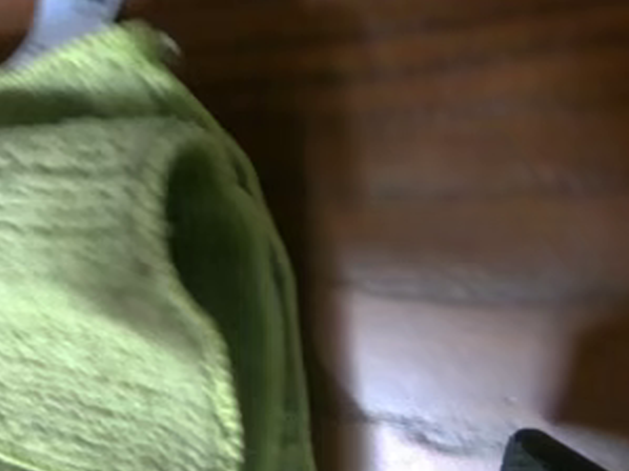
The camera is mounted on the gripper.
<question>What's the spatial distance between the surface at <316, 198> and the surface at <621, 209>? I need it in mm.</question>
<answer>45 mm</answer>
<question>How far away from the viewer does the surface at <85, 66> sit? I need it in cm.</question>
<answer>12.2 cm</answer>
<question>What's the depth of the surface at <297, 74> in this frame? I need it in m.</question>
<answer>0.114 m</answer>
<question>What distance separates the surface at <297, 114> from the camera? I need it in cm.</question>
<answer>11.5 cm</answer>
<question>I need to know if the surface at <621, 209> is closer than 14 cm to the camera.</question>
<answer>yep</answer>
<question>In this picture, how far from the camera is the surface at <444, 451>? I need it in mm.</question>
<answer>116 mm</answer>
